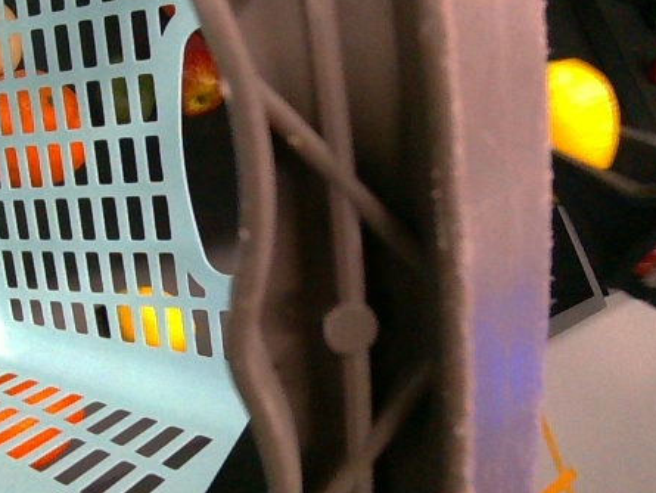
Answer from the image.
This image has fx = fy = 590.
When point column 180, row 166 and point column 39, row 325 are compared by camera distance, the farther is point column 39, row 325.
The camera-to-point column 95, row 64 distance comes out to 259 mm.
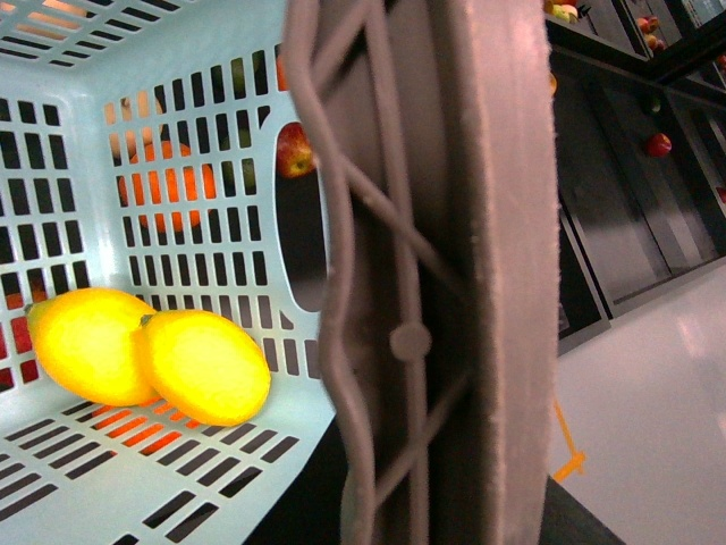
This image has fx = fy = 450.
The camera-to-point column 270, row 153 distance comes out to 251 mm.
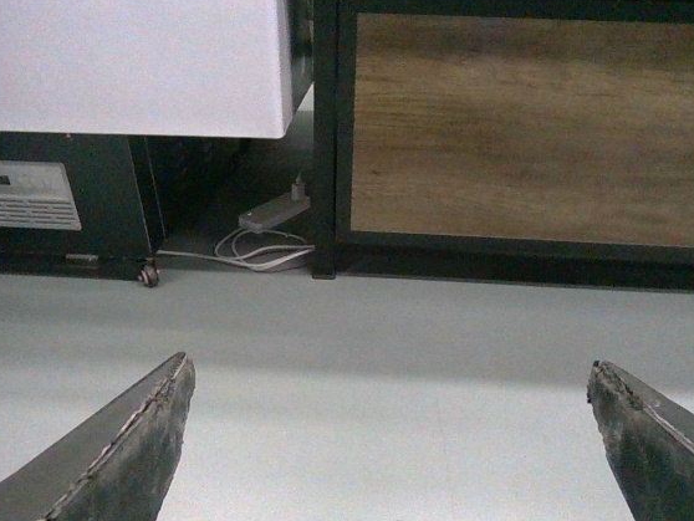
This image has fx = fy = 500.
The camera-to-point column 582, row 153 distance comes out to 912 mm.
